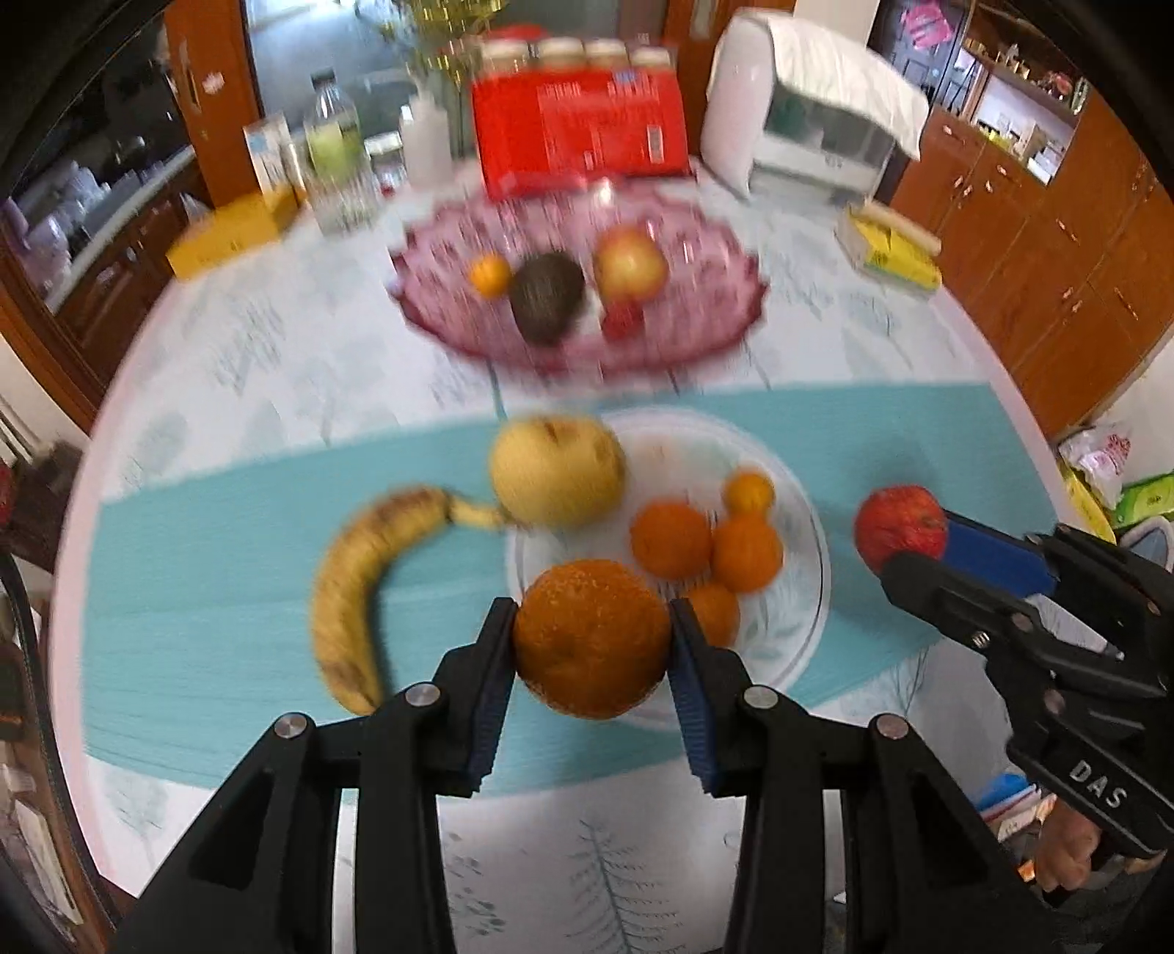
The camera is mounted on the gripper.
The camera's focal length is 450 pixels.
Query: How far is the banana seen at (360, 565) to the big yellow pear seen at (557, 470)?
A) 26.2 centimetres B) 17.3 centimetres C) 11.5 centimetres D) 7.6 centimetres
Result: C)
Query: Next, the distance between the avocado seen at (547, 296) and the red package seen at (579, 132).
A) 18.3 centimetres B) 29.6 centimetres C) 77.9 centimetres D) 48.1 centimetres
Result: B)
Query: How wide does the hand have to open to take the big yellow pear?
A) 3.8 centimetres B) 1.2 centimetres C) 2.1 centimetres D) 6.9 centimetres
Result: D)
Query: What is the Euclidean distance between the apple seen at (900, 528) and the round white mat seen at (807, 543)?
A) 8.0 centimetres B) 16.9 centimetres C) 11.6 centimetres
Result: B)
